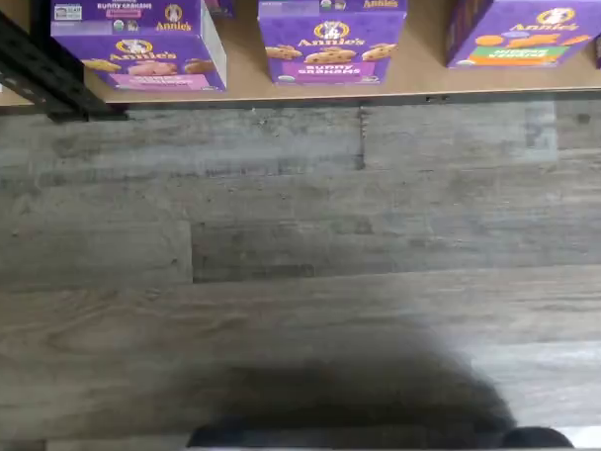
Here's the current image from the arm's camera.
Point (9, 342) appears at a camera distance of 80.8cm.
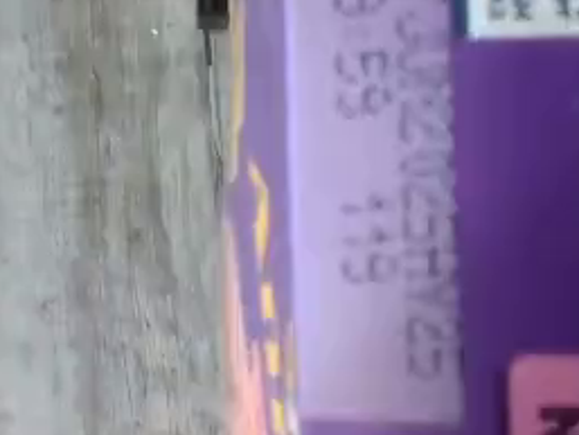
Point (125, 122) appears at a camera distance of 37.4cm.
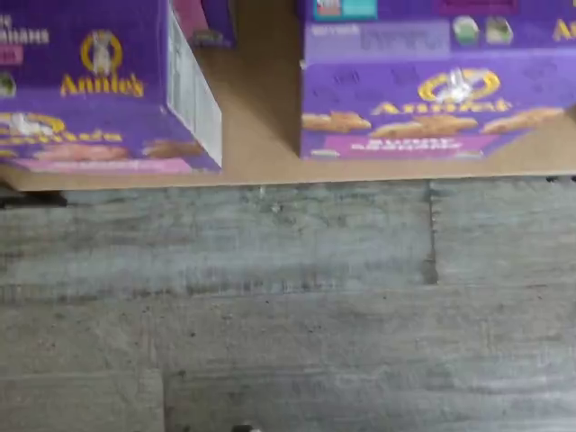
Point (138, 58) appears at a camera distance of 20.9cm.
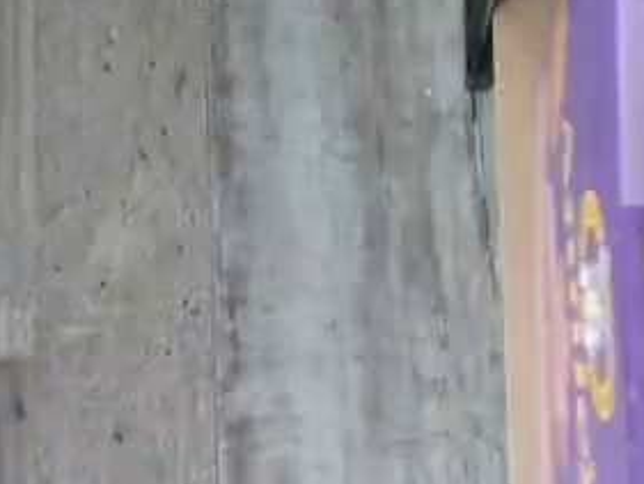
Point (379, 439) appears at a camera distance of 44.0cm.
